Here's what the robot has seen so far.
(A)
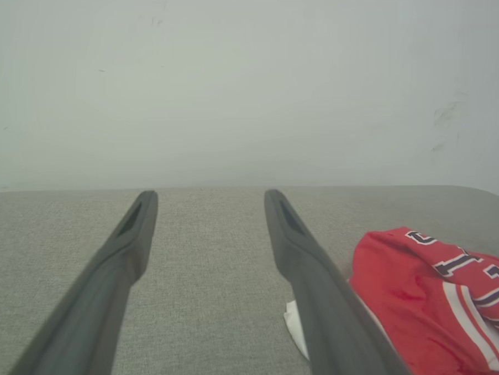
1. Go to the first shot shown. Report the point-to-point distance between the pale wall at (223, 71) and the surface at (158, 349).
0.506 m
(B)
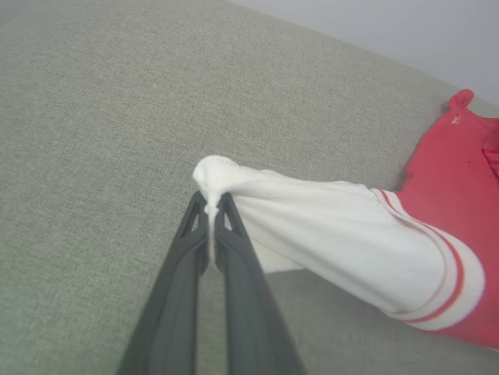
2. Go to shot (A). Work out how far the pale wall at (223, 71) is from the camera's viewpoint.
0.552 m
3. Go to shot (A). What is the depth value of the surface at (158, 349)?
0.204 m
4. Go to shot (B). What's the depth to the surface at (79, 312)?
0.138 m
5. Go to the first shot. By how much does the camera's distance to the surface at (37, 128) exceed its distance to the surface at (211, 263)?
0.222 m
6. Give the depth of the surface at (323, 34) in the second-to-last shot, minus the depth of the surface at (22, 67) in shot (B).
0.364 m
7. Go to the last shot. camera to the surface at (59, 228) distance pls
0.151 m
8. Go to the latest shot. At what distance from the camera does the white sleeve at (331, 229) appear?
0.117 m
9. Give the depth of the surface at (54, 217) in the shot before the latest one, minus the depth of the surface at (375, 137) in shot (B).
0.066 m
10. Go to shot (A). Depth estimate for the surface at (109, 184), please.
0.608 m
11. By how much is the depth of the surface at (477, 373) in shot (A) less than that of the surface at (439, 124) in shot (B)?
0.094 m
